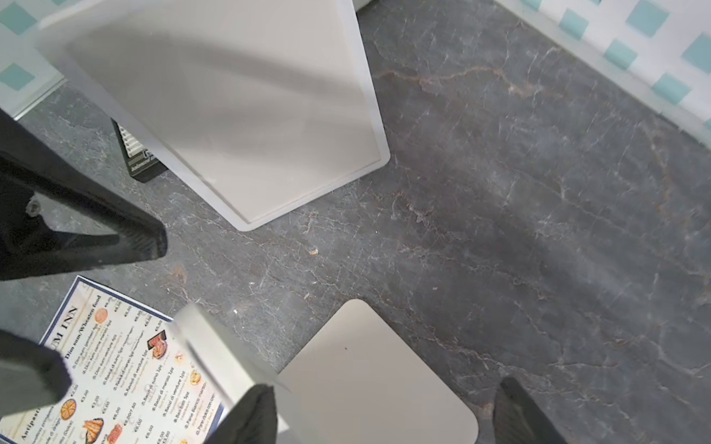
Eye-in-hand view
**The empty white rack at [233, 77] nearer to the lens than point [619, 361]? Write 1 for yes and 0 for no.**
1

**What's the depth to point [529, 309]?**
317 millimetres

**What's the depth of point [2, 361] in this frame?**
98 millimetres

